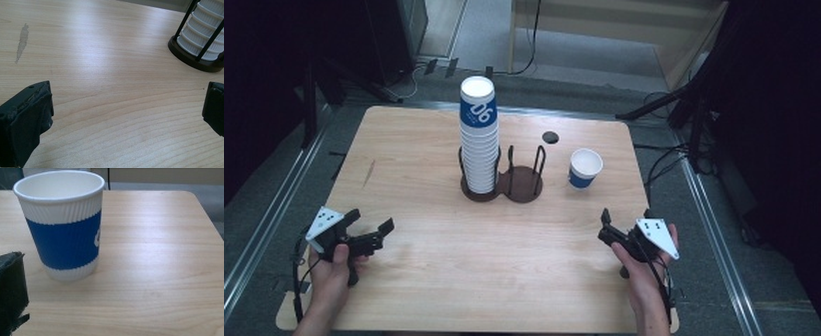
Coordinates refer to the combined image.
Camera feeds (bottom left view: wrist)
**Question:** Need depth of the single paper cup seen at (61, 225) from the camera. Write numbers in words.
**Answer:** twenty centimetres

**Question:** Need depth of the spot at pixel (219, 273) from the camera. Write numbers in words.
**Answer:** twenty-five centimetres

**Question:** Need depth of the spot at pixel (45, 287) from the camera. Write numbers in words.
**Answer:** twenty-four centimetres

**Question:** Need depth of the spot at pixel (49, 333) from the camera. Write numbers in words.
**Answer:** nineteen centimetres

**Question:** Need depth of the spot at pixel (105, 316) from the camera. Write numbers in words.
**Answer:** twenty centimetres

